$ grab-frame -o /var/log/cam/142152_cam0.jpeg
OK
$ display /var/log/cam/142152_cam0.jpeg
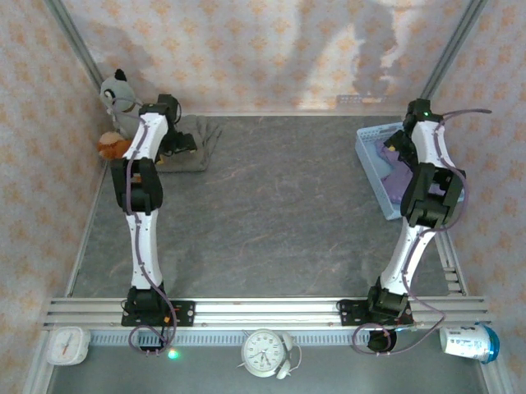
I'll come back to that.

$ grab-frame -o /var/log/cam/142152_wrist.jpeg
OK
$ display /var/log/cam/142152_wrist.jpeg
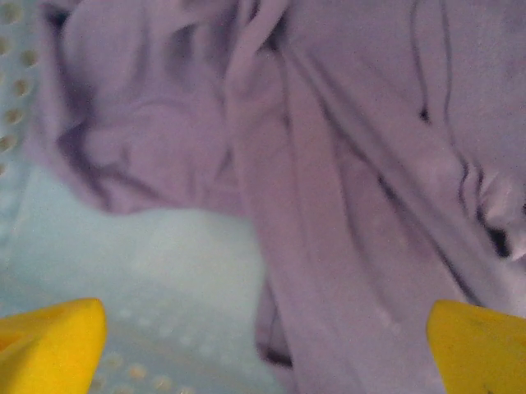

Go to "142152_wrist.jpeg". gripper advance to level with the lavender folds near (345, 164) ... 4.9 cm
